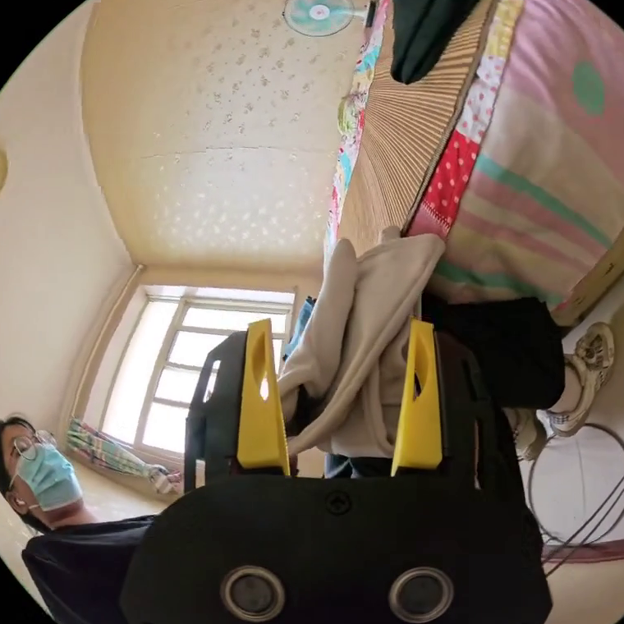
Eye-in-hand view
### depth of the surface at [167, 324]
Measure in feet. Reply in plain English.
9.6 ft, roughly.

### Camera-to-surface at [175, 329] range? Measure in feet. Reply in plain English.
About 9.5 ft from the camera.

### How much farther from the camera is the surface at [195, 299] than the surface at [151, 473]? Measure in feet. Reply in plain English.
Approximately 5.6 ft.

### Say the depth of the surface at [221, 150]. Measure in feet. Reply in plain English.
Its depth is about 6.4 ft.

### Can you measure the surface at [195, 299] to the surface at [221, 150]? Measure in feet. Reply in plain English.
They're about 6.7 ft apart.

